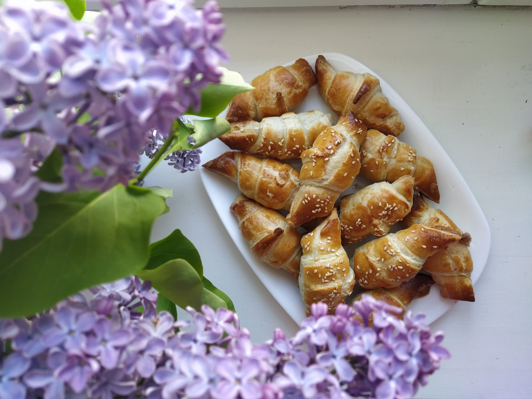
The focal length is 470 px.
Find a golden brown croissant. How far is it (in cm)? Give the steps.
Pixel: (278, 134)
Endpoints: (224, 143), (332, 123)
Apparent size = √((332 - 224)² + (143 - 123)²) = 110 px
Actual size ≈ 10.0 cm
Depth = focal length × actual size / apparent size = 470 × 10.0 / 110 = 42.7 cm
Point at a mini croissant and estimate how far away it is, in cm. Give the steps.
Pixel: (328, 169)
Endpoints: (298, 225), (355, 118)
Apparent size = √((355 - 298)² + (225 - 118)²) = 121 px
Actual size ≈ 10.5 cm
Depth = focal length × actual size / apparent size = 470 × 10.5 / 121 = 40.8 cm
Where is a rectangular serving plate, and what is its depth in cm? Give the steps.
Pixel: (414, 138)
Endpoints: (210, 197), (476, 201)
Apparent size = √((476 - 210)² + (201 - 197)²) = 266 px
Actual size ≈ 24.7 cm
Depth = focal length × actual size / apparent size = 470 × 24.7 / 266 = 43.6 cm
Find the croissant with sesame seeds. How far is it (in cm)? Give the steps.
Pixel: (399, 255)
Endpoints: (355, 274), (467, 234)
Apparent size = √((467 - 355)² + (274 - 234)²) = 119 px
Actual size ≈ 10.4 cm
Depth = focal length × actual size / apparent size = 470 × 10.4 / 119 = 41.1 cm
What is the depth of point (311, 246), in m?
0.41
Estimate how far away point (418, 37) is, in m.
0.46
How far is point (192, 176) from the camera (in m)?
0.46
